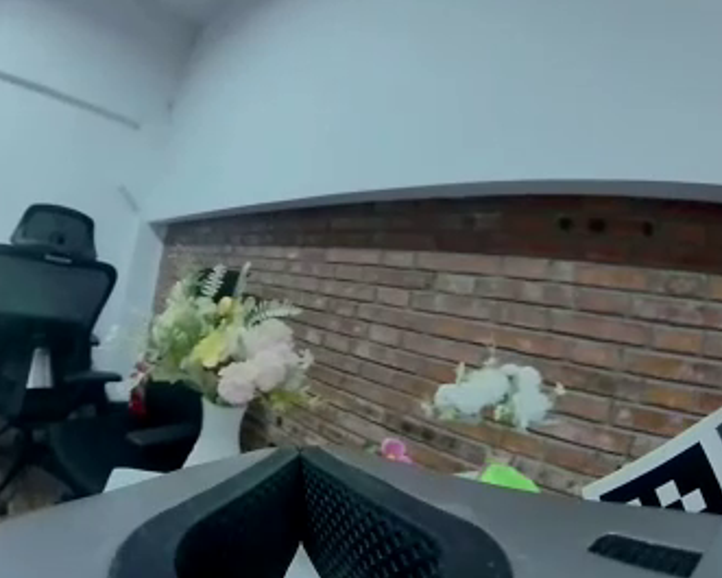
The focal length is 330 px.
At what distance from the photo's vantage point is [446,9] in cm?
85.6

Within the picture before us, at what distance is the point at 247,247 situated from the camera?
4.845 feet

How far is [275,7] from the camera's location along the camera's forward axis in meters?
1.445

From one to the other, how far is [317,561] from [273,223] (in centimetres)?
139.9

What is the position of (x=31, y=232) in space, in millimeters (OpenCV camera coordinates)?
(-1196, -214, 840)

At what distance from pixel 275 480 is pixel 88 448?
4.044 ft

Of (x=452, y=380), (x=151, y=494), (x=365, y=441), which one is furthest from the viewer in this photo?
(x=365, y=441)

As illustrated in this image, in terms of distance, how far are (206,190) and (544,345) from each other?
5.138ft

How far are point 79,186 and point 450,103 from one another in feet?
7.507

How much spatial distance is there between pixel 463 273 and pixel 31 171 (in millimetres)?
2496

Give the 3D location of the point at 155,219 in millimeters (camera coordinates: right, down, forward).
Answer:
(-1342, -472, 1890)

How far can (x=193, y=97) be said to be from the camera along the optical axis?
6.188ft

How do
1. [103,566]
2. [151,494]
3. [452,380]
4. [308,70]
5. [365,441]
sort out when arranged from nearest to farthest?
1. [103,566]
2. [151,494]
3. [452,380]
4. [365,441]
5. [308,70]

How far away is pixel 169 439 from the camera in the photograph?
77.2 cm

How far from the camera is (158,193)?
1951 mm

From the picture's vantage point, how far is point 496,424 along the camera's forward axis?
78.8cm

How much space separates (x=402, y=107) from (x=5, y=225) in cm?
233.7

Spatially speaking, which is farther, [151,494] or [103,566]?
[151,494]

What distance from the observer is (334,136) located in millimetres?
1052

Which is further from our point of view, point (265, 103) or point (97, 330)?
point (97, 330)

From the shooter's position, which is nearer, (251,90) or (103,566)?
(103,566)

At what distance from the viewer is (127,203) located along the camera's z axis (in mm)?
1954

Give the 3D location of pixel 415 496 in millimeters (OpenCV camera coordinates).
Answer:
(16, 54, 80)
